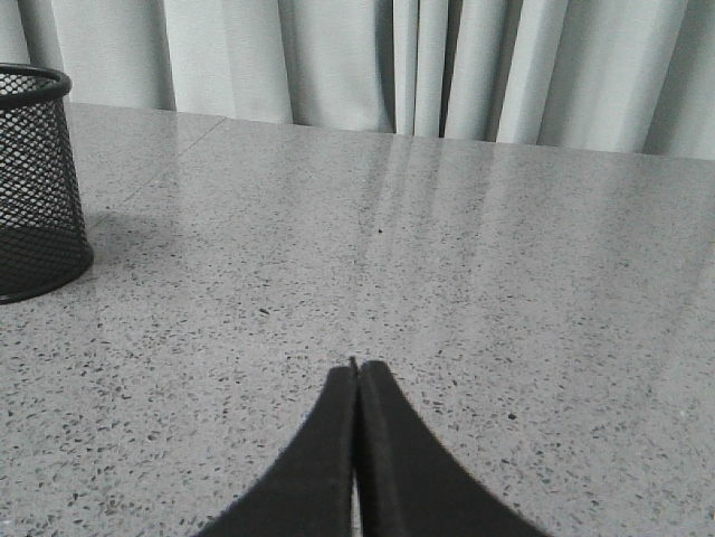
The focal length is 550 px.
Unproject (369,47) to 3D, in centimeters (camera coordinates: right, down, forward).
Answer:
(0.8, -22.5, 59.3)

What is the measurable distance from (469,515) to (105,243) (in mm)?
313

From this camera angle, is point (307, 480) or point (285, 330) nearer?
point (307, 480)

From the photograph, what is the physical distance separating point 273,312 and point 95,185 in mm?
214

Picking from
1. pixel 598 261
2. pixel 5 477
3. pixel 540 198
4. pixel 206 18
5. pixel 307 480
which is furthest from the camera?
pixel 206 18

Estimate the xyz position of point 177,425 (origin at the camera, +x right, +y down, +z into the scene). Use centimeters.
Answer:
(-6.9, 6.3, 20.5)

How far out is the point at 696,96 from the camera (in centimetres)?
59.0

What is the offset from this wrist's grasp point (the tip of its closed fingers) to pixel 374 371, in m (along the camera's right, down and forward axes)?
(0.002, -0.009, -0.010)

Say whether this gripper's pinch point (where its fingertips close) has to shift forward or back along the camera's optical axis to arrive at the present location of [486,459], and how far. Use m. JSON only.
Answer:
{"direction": "forward", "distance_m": 0.084}

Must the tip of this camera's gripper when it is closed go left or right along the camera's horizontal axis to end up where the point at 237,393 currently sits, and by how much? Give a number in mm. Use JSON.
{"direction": "left", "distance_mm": 51}

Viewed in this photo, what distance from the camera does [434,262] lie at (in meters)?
0.34

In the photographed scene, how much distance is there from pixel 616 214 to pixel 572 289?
0.14m

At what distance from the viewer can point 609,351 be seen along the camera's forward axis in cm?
26.5

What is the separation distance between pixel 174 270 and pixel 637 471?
0.787 feet

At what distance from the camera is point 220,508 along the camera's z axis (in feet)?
0.58

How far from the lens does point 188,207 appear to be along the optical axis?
0.38 m

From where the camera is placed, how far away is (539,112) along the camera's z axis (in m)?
0.61

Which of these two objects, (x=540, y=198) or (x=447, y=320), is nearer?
(x=447, y=320)

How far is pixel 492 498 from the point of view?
0.07 m

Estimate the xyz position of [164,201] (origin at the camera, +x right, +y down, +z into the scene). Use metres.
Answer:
(-0.139, -0.039, 0.387)

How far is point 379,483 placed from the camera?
0.07m

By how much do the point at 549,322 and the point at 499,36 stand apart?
1.324 feet

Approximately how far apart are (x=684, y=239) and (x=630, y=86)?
0.848 ft

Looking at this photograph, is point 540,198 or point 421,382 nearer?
point 421,382

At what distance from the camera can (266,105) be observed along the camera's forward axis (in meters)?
0.60

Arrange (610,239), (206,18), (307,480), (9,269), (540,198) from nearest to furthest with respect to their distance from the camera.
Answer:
(307,480) → (9,269) → (610,239) → (540,198) → (206,18)

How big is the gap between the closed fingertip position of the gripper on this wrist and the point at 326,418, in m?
0.03
